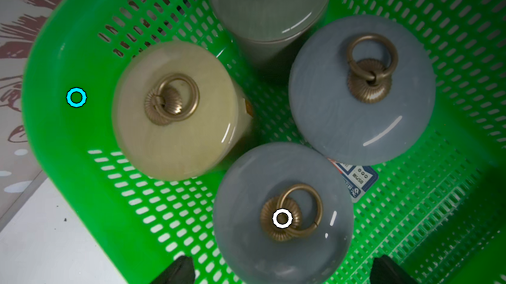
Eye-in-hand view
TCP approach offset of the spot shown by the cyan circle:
74 mm.
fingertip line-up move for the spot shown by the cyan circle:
Left 139 mm, up 56 mm.
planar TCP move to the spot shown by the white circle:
Left 0 mm, up 13 mm.
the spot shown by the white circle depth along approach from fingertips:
13 mm.
